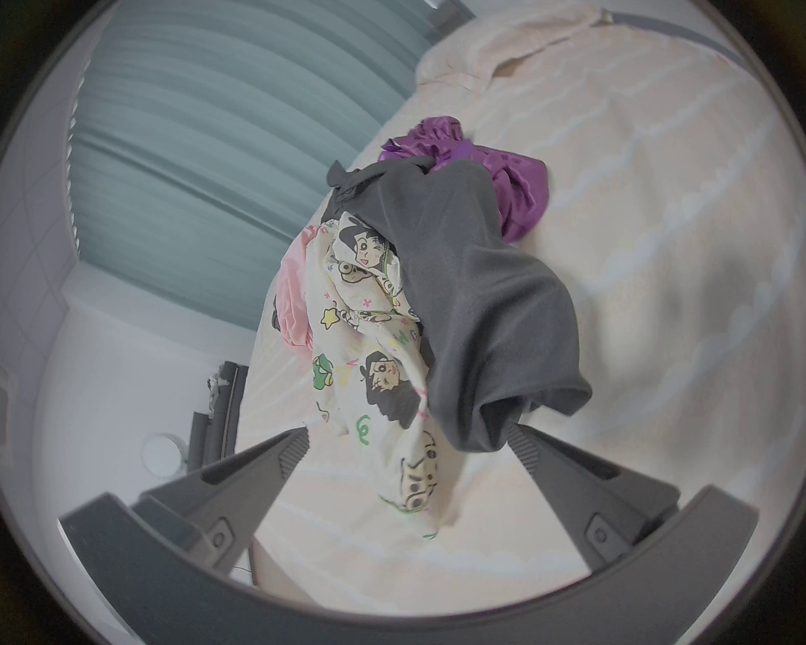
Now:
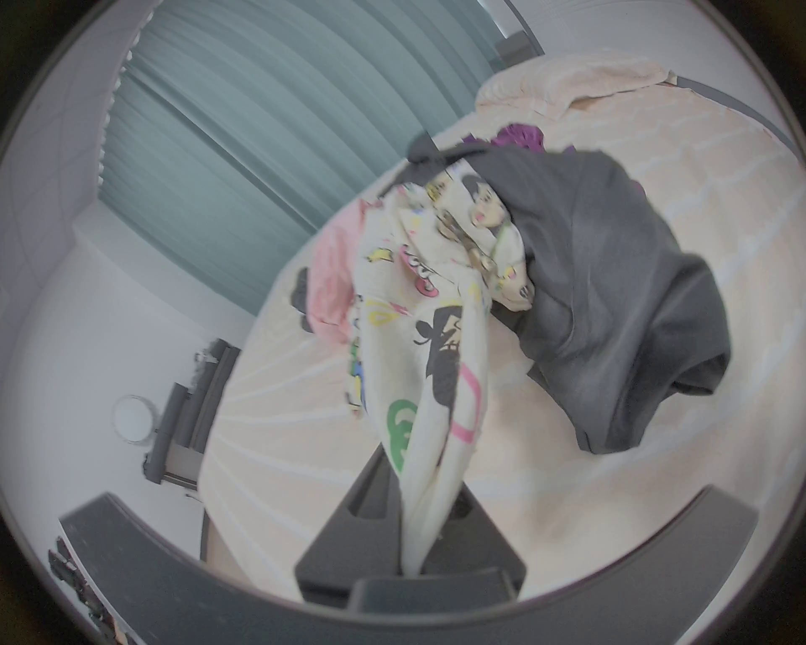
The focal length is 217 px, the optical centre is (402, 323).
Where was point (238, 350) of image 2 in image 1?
[247, 369]
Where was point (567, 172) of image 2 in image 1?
[417, 202]
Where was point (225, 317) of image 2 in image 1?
[230, 340]
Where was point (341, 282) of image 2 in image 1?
[298, 311]
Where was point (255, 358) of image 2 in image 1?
[259, 376]
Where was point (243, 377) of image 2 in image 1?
[253, 395]
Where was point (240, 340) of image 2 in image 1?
[247, 360]
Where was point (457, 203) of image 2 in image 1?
[344, 254]
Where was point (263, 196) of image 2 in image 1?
[240, 220]
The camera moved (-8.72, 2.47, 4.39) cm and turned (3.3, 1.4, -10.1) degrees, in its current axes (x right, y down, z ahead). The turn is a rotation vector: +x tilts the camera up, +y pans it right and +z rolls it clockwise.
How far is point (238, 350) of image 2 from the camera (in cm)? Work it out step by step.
Match in image 1: (247, 369)
Lens distortion: too large to triangulate
Depth by eye ≈ 210.8 cm
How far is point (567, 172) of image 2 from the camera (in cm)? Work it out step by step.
Match in image 1: (417, 202)
Lens distortion: too large to triangulate
Depth by eye ≈ 10.3 cm
